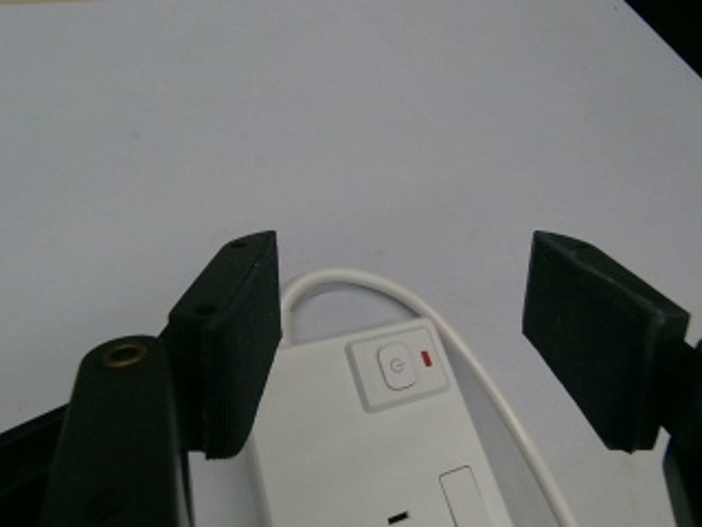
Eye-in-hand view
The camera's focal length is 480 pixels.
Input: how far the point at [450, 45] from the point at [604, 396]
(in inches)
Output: 12.9
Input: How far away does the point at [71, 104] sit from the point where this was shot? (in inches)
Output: 10.0
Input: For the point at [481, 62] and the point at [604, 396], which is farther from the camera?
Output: point at [481, 62]
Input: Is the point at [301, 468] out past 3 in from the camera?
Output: yes
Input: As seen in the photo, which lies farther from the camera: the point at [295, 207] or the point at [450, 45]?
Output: point at [450, 45]
